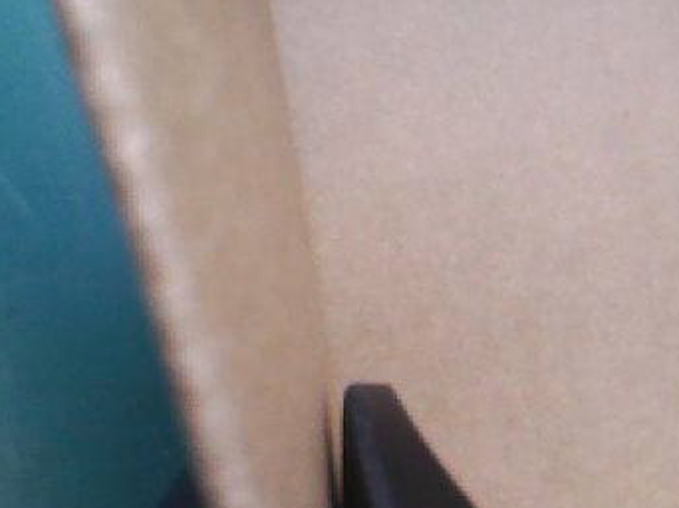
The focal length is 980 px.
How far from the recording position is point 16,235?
220 millimetres

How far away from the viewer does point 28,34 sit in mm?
217

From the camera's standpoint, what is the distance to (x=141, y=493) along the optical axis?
0.226 meters

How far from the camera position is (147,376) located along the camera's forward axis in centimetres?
22.4

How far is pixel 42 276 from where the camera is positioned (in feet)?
0.725

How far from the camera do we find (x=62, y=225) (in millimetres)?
220

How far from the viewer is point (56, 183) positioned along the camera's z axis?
0.721 feet

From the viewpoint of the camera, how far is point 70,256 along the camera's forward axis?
221 millimetres

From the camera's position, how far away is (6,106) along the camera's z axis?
0.218m
